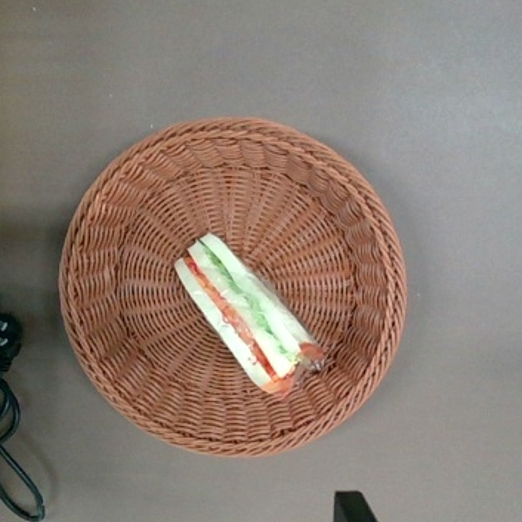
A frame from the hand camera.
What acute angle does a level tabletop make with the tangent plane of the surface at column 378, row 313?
about 65 deg
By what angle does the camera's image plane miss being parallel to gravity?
about 79 deg
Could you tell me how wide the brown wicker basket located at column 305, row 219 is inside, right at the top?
about 27.3 centimeters
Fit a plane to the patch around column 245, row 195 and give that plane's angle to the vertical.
about 86 deg
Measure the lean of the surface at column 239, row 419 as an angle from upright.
about 33 deg
